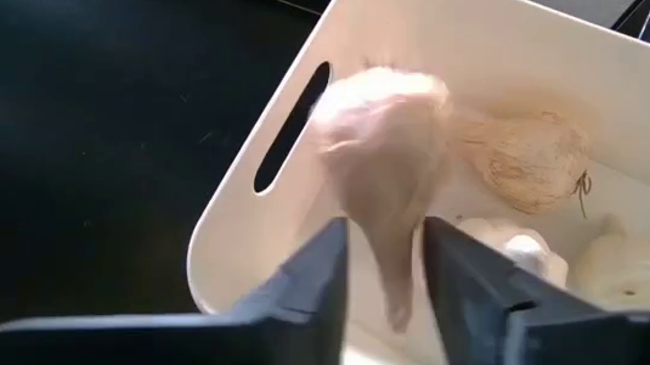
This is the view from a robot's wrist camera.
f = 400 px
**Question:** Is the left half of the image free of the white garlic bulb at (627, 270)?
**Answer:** yes

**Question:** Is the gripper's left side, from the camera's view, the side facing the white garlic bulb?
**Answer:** no

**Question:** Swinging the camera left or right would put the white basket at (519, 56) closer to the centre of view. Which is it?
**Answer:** right

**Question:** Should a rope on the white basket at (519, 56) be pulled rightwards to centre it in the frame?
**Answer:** no

